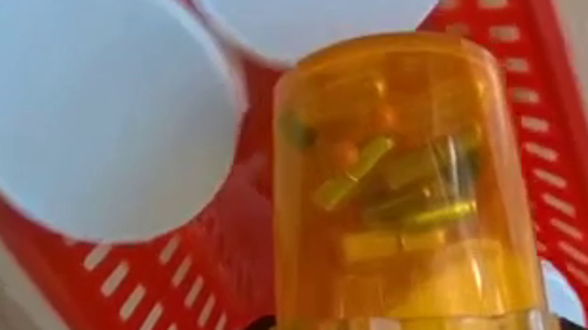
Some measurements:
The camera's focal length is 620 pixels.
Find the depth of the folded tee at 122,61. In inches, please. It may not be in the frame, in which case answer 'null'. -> null
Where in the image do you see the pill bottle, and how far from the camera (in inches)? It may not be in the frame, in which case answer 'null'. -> 410,310, 3 inches
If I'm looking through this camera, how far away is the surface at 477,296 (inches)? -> Its depth is about 3 inches.
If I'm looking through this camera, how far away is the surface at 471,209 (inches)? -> 3 inches from the camera.
